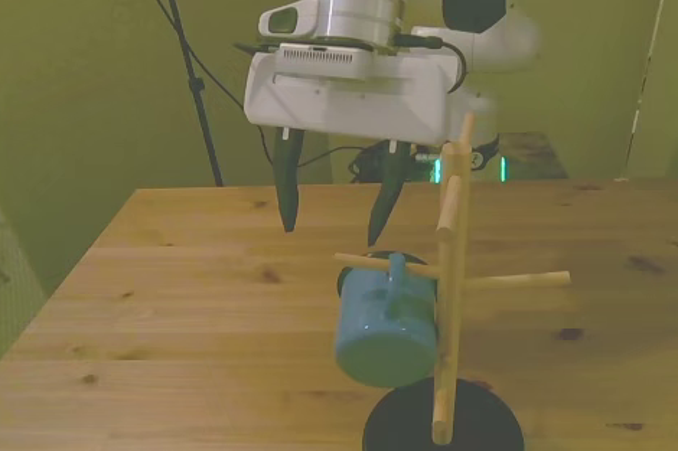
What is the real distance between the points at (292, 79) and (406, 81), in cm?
11.1
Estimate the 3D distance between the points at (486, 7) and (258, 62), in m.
0.227
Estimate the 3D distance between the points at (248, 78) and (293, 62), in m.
0.047
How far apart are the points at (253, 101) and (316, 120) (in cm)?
6.9
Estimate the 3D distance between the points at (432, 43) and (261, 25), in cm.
15.9
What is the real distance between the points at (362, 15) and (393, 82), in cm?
6.2
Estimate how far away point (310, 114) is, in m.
0.526
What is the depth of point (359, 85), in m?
0.513
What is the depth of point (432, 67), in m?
0.489
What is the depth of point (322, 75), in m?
0.524
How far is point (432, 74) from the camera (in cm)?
48.9
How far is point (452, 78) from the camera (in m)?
0.499
